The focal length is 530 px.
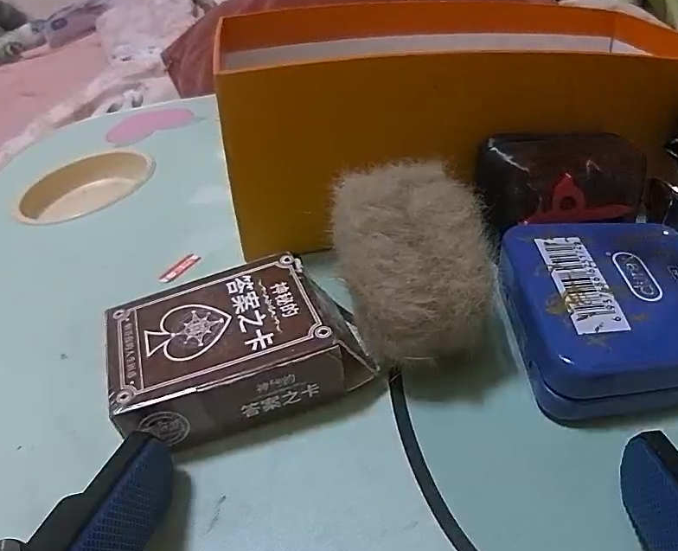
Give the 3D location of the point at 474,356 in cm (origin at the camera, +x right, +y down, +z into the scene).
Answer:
(3.6, 2.2, 13.7)

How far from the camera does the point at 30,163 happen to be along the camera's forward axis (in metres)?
0.28

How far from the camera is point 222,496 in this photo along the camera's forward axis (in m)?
0.11

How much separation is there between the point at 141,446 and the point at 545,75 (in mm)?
156

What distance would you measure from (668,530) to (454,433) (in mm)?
55

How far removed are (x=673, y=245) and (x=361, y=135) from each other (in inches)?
4.00

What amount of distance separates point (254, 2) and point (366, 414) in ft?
1.19

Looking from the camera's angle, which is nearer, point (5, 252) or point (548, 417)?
point (548, 417)

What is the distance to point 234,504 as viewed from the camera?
10.8cm

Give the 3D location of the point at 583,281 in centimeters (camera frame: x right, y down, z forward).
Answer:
(6.3, 0.1, 12.8)

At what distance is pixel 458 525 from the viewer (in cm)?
10.0

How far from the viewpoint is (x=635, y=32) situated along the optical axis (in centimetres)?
25.6

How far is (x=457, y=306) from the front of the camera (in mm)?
118

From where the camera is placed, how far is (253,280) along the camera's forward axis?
0.14 metres

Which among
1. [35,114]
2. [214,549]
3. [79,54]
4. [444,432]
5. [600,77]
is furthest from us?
[79,54]

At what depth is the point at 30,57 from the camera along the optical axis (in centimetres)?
108.1

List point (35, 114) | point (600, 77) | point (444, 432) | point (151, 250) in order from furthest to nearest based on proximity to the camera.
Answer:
point (35, 114), point (151, 250), point (600, 77), point (444, 432)

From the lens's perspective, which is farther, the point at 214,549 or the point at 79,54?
the point at 79,54

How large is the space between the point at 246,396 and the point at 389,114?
9.3cm

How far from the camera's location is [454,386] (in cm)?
13.0

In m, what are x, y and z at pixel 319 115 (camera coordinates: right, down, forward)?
(-0.006, -0.047, 0.154)
